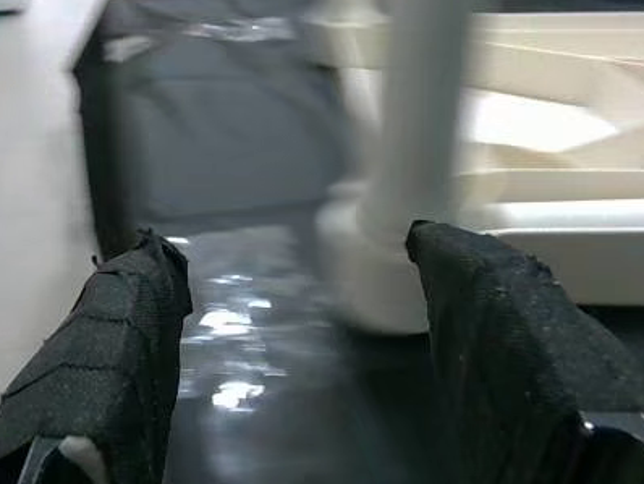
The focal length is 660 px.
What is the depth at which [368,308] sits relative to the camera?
242 mm

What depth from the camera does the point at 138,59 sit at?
537 millimetres

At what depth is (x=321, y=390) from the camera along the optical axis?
0.226 metres

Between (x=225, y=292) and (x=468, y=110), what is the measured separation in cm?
12.1

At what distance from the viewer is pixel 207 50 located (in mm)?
558

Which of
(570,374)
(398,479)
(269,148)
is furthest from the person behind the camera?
(269,148)

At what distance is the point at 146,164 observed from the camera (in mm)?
371

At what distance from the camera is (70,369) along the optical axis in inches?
2.69

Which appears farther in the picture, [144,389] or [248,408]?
[248,408]

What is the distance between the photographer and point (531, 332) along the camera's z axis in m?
0.075

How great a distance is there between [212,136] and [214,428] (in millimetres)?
233

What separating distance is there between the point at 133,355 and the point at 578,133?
1.237 feet

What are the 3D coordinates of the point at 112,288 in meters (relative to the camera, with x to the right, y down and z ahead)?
(-0.026, 0.006, 0.081)

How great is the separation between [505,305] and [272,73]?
0.454 m

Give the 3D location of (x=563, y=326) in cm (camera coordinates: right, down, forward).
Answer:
(2.6, 0.9, 7.6)

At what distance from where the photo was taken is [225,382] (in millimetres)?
227

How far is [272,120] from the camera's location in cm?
42.5

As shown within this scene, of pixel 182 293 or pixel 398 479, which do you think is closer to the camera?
pixel 182 293

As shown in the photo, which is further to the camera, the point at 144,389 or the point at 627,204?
the point at 627,204

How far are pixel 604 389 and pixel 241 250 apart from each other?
0.782 feet

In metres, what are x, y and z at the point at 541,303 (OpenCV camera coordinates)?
(0.025, 0.007, 0.079)

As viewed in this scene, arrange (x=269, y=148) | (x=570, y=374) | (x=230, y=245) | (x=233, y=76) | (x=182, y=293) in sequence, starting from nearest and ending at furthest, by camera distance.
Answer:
(x=570, y=374) < (x=182, y=293) < (x=230, y=245) < (x=269, y=148) < (x=233, y=76)
